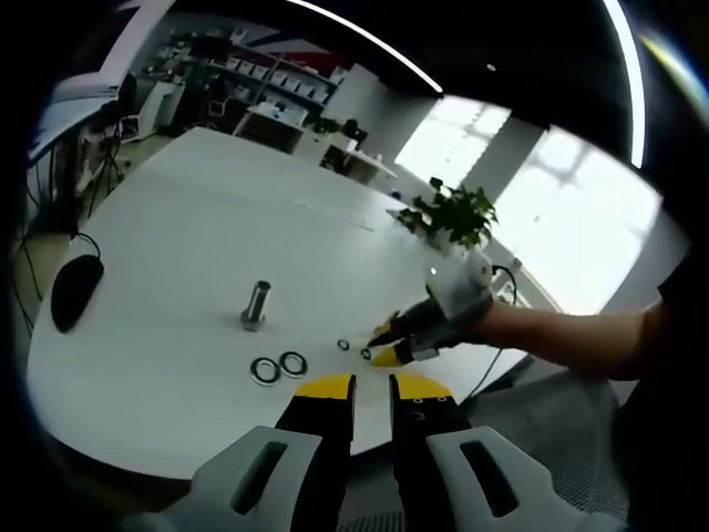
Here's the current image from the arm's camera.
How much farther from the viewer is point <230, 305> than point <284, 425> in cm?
20.7
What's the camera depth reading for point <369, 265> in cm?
57.8
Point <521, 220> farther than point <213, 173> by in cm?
221.8
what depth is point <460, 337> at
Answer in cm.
28.4
